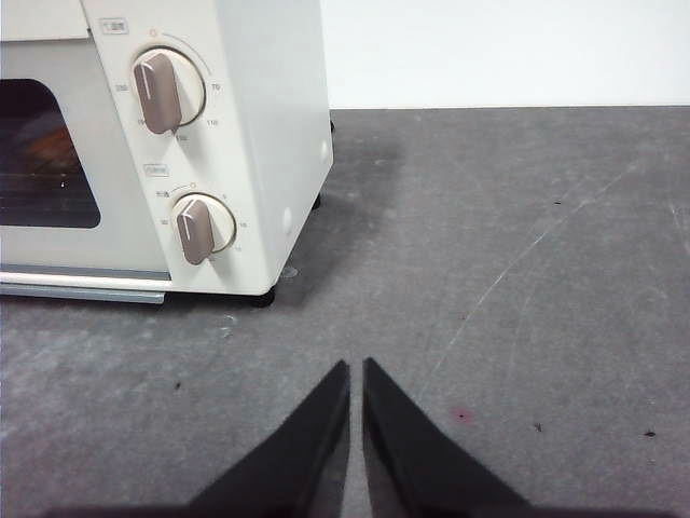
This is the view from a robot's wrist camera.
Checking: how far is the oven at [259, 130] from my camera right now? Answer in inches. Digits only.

10.2

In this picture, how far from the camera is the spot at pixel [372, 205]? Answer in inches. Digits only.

17.7

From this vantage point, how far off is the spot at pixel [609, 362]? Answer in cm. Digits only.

27.5

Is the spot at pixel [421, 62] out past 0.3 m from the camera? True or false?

true

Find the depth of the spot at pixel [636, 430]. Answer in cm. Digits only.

23.7

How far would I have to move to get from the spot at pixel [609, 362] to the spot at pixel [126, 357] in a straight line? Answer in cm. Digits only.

28.3

